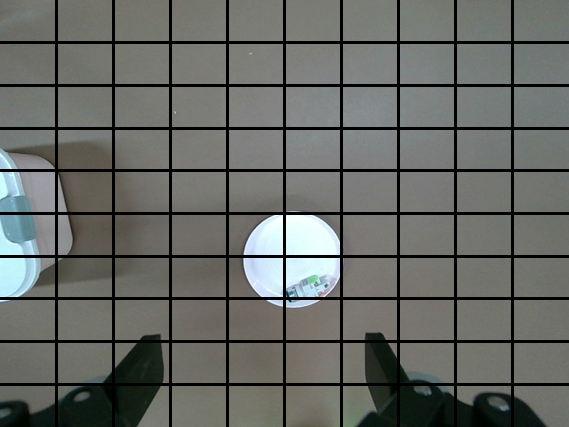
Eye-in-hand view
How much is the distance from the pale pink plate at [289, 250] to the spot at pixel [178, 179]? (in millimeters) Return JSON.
{"answer_mm": 243}
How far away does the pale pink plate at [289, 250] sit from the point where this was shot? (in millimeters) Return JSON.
{"answer_mm": 644}
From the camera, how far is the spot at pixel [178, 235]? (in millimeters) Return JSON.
{"answer_mm": 645}
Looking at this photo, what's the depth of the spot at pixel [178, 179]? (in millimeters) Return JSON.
{"answer_mm": 629}
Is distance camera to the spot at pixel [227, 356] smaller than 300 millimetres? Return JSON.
{"answer": false}
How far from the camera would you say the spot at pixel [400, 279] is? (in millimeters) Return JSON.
{"answer_mm": 661}
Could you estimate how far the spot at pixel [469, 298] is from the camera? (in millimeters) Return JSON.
{"answer_mm": 668}
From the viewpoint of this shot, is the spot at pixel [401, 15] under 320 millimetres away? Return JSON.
{"answer": false}
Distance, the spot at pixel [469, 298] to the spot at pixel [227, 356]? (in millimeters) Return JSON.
{"answer_mm": 491}
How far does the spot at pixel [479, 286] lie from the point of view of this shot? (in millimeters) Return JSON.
{"answer_mm": 664}
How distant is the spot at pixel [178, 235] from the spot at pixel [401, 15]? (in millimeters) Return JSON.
{"answer_mm": 555}
